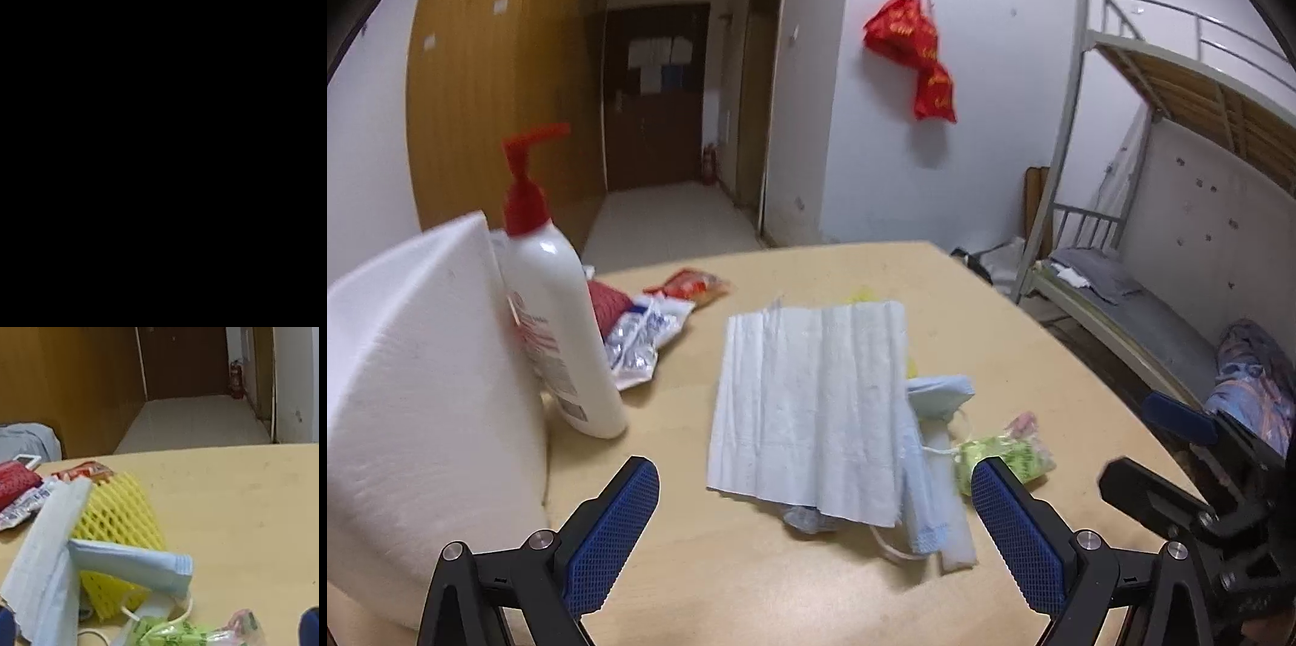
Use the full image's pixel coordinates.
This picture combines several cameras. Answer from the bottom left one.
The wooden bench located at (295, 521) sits 33.0 centimetres from the camera.
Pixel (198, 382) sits 401.5 centimetres from the camera.
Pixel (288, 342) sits 169.5 centimetres from the camera.
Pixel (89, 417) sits 219.3 centimetres from the camera.
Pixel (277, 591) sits 25.1 centimetres from the camera.
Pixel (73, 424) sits 194.1 centimetres from the camera.
